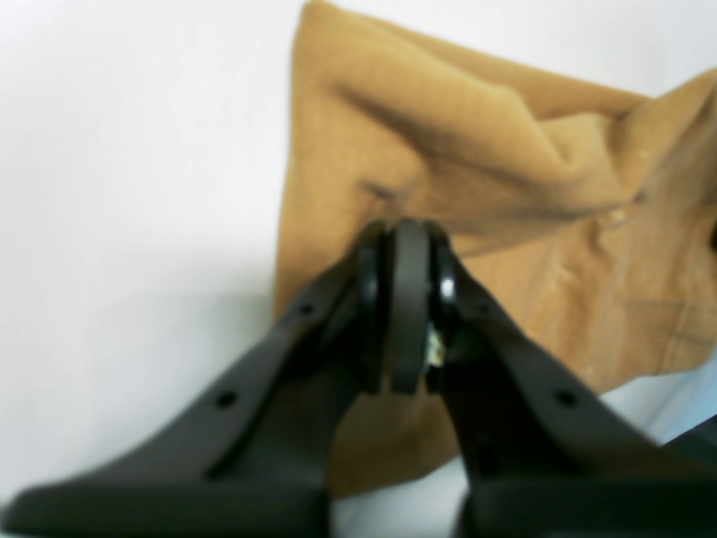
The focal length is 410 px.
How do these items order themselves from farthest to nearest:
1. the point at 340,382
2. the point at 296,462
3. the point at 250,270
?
the point at 250,270 > the point at 340,382 > the point at 296,462

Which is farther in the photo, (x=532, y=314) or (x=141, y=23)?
(x=532, y=314)

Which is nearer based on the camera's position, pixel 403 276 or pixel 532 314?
pixel 403 276

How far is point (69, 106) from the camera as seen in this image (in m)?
0.101

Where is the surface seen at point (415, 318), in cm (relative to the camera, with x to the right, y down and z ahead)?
(1.3, 1.1, 9.0)

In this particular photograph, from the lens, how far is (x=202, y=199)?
0.387 ft

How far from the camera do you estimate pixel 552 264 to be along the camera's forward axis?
0.154m

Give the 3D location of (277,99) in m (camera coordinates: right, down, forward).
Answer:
(-0.022, -0.046, 0.114)

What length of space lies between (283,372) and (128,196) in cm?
7.2

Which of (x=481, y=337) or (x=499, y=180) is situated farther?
(x=499, y=180)

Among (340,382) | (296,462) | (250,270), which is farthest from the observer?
(250,270)

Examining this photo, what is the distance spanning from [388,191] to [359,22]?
1.84 inches

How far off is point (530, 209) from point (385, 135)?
2.19 inches

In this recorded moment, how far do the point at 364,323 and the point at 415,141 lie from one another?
5.6 centimetres

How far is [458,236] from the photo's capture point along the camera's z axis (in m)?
0.135

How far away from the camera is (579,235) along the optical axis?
153 mm

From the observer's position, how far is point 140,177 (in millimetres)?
111

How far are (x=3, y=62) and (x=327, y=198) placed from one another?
2.97 inches

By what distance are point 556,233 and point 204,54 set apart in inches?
5.00

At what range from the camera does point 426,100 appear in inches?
4.23

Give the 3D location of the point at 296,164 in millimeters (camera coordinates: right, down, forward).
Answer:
(-17, -29, 116)

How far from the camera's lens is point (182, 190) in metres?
0.116

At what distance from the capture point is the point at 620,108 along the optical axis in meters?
0.153
